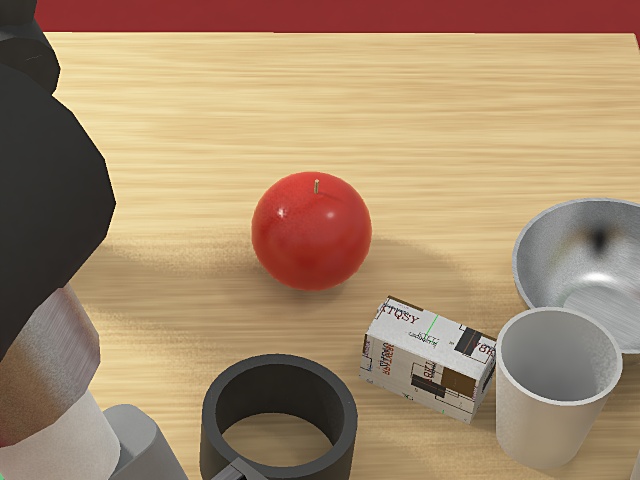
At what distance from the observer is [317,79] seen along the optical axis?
1.395 metres

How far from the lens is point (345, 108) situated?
1.377 meters

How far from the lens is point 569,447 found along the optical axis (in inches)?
45.48

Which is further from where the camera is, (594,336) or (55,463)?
(594,336)

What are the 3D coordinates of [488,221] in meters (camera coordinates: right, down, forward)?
(0.115, -0.013, 1.311)

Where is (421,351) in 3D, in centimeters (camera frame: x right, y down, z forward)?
(6.2, 6.8, 116.9)

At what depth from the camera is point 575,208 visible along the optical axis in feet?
4.153

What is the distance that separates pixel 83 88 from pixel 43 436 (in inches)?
27.33

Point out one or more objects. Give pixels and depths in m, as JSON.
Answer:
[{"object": "box", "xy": [428, 359], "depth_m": 1.166}]

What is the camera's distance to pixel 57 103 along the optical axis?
66.8 cm

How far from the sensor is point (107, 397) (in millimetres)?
1183

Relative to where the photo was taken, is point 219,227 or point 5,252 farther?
point 219,227

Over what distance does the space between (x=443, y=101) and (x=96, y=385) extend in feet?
1.176

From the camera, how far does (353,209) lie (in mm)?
1218

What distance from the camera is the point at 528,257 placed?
1251 millimetres

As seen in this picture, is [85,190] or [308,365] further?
[308,365]

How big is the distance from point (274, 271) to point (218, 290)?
46 mm

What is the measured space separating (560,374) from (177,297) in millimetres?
252
